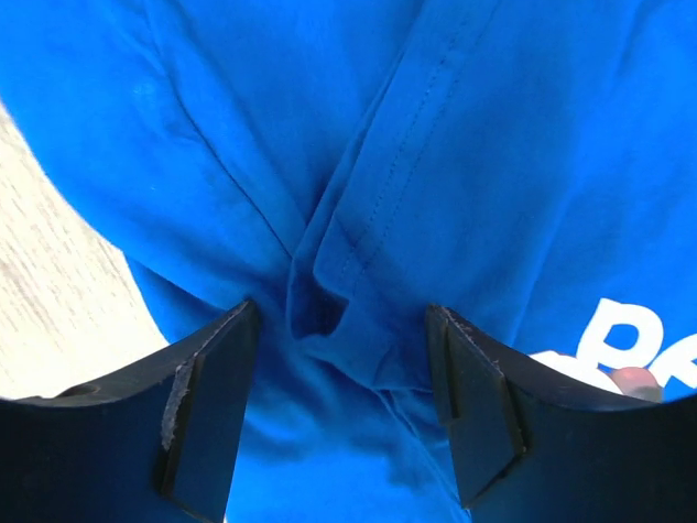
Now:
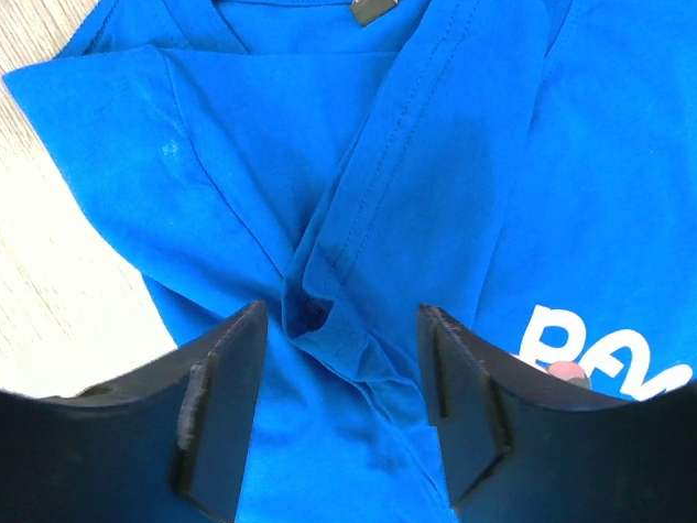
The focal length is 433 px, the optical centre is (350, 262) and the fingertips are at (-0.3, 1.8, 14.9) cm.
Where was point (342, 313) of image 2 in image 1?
[358, 314]
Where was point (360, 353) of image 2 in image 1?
[379, 358]
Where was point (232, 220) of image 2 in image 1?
[229, 186]
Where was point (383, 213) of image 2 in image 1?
[419, 179]
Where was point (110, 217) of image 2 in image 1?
[76, 180]
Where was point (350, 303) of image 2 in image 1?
[373, 291]
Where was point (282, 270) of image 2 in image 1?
[291, 249]
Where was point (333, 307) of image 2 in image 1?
[348, 306]
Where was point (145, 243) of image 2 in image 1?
[122, 214]
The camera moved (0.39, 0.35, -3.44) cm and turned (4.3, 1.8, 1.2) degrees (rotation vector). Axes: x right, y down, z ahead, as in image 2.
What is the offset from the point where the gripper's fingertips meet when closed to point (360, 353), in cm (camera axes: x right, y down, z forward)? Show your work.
Match in image 1: (379, 358)
Lens distortion: small
Without the rotation = (379, 358) rotated by (-4.3, -1.8, -1.2) degrees = (368, 392)
Shift in y = 392 − 353 = 39 px
Pixels from centre = 392 − 262 = 130 px
Depth = (focal length × move down − pixels from centre × move ahead) / shift = (433 × 0.35 − 130 × (-3.44)) / 39 = (151.55 − (-447.2)) / 39 = 598.75 / 39 = 15.4 cm
Right of the camera = (x − centre x) × depth / focal length = (360 − 350) × 15.4 / 433 = 0.4 cm
Down from the camera = (y − centre y) × depth / focal length = (353 − 262) × 15.4 / 433 = 3.2 cm
From the fingertips = (right, down, depth) − fingertips = (0.4, 3.2, 15.4) − (-0.3, 1.8, 14.9) = (0.7, 1.4, 0.5) cm
Between the fingers? maybe
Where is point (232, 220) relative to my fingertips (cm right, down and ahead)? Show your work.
Match in image 1: (229, 186)
Lens distortion: small
Without the rotation = (229, 186) rotated by (-4.3, -1.8, -1.2) degrees = (214, 221)
Shift in x = 214 − 232 = -18 px
Pixels from centre = 214 − 350 = -136 px
Depth = (focal length × move right − pixels from centre × move ahead) / shift = (433 × 0.39 − (-136) × (-3.44)) / (-18) = (168.87 − 467.84) / (-18) = -298.97 / (-18) = 16.6 cm
Right of the camera = (x − centre x) × depth / focal length = (232 − 350) × 16.6 / 433 = -4.5 cm
Down from the camera = (y − centre y) × depth / focal length = (220 − 262) × 16.6 / 433 = -1.6 cm
From the fingertips = (right, down, depth) − fingertips = (-4.5, -1.6, 16.6) − (-0.3, 1.8, 14.9) = (-4.2, -3.4, 1.7) cm
Between the fingers? no
